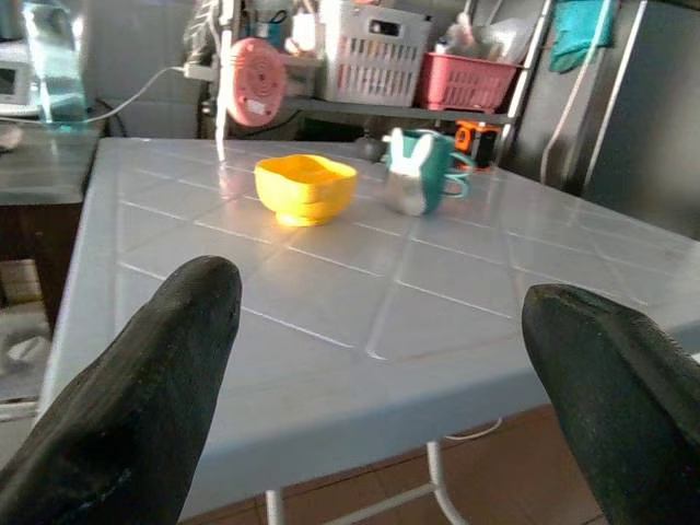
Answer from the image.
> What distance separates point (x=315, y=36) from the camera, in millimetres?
Approx. 934 mm
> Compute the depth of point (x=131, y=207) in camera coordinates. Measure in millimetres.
Approx. 478 mm
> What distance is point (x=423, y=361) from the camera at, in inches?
Approx. 11.1 in
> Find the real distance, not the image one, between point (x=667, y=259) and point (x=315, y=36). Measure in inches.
Approx. 30.4 in
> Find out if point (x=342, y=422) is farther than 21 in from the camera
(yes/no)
No
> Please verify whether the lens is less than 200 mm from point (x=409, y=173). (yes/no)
No
